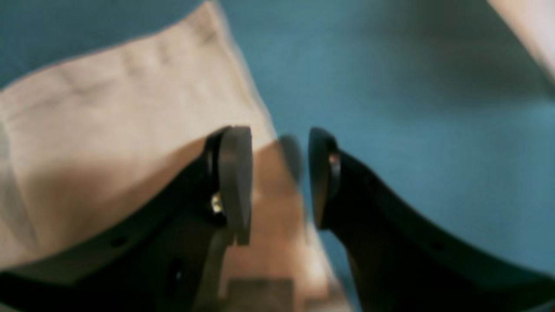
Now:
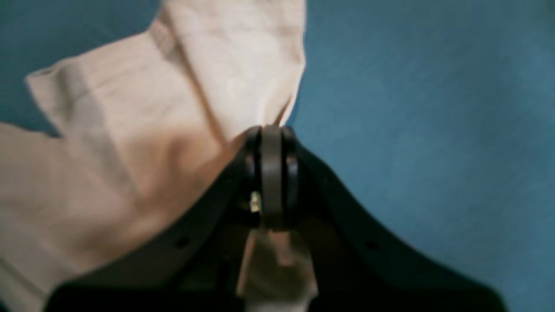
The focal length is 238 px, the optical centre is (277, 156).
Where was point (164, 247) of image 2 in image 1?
on the gripper
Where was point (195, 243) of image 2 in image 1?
on the gripper
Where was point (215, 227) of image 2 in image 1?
on the gripper
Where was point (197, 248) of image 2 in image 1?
on the gripper
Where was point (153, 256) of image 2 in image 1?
on the gripper
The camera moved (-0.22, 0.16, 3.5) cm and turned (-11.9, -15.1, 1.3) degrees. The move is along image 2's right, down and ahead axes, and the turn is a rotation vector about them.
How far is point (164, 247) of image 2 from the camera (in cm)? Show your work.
In image 1: it moves with the camera, so can't triangulate
Depth ~ 5.6 cm
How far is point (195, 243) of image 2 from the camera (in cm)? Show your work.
In image 1: it moves with the camera, so can't triangulate
Depth ~ 5.7 cm
